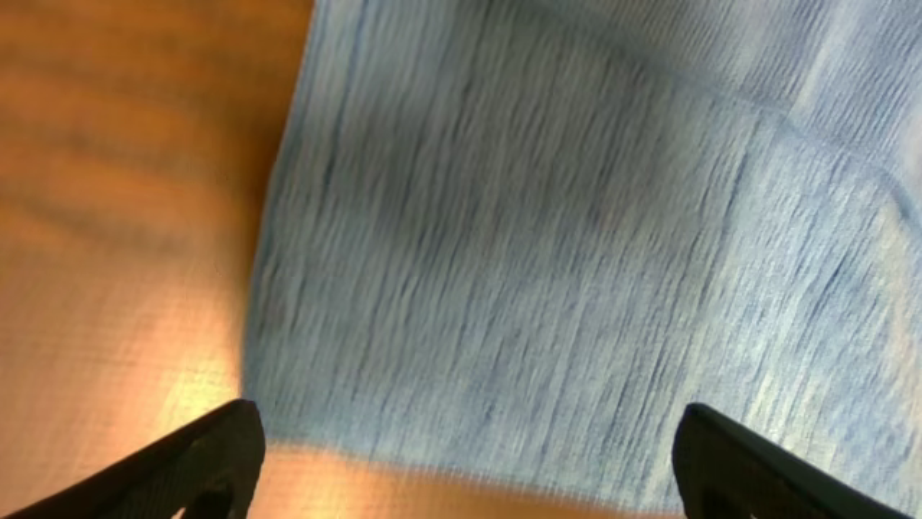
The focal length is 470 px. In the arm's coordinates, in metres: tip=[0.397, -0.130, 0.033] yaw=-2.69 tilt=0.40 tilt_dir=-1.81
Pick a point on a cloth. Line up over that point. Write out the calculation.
Cloth: at (591, 238)
Going straight down, the gripper lands at: (423, 355)
Offset right in the picture ≈ 0.051 m
Offset up in the picture ≈ 0.033 m
Picture right, in the arm's axes = (cos(yaw), sin(yaw)) = (cos(-2.69), sin(-2.69)) = (-0.900, -0.436)
Picture up, in the arm's axes = (-sin(yaw), cos(yaw)) = (0.436, -0.900)
Move = offset right × picture right + offset up × picture up = 0.051 × (-0.900, -0.436) + 0.033 × (0.436, -0.900) = (-0.032, -0.052) m
New position = tip + move = (0.397, -0.130) + (-0.032, -0.052) = (0.365, -0.182) m
Distance to move = √((-0.032)² + (-0.052)²) = 0.061 m
Lined up already (within 0.02 m)? 0.061 ≥ 0.02, so no
